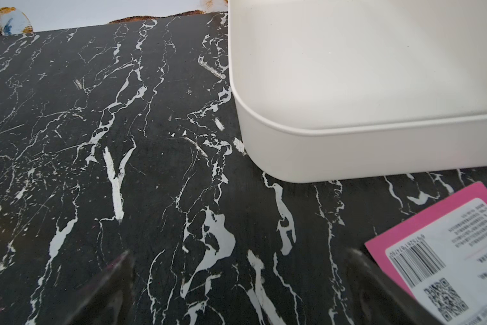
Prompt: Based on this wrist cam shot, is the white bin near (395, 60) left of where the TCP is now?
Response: no

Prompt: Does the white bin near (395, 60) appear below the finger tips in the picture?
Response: no

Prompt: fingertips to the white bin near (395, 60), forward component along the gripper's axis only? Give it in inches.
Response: about 8.5 in

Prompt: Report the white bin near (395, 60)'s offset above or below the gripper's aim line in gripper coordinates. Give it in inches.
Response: up by 2.0 in

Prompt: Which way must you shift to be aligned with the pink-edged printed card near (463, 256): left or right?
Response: right

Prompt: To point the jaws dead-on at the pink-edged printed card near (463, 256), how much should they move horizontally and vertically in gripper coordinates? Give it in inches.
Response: right by 5.8 in / down by 1.6 in

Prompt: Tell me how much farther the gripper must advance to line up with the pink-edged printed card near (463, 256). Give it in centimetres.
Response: about 3.5 cm

